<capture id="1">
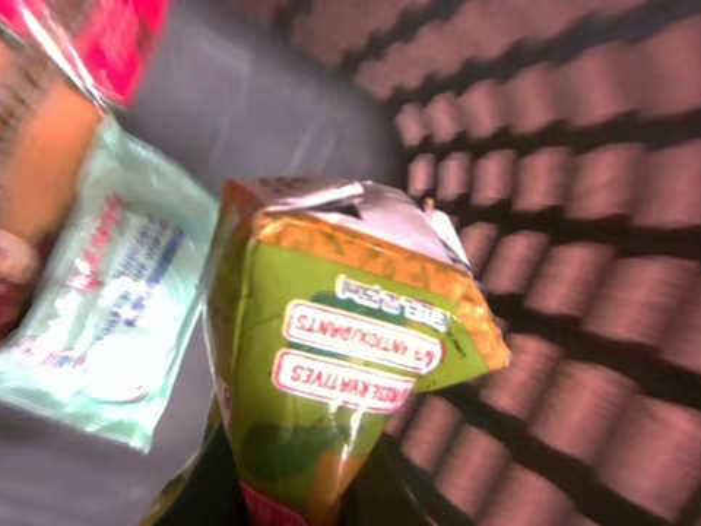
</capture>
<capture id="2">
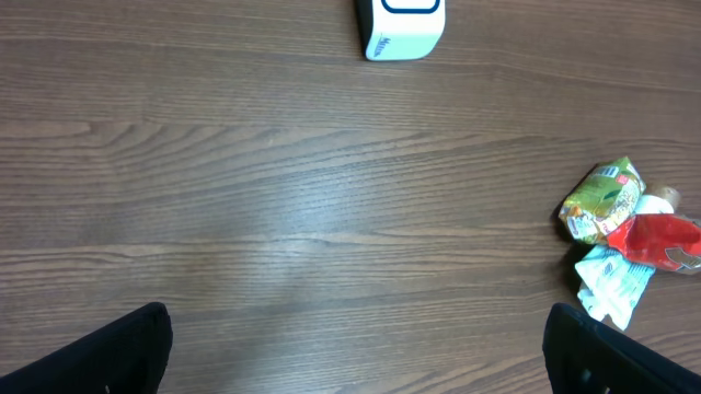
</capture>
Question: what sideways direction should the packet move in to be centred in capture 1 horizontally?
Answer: Right.

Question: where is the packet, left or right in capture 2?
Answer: Right.

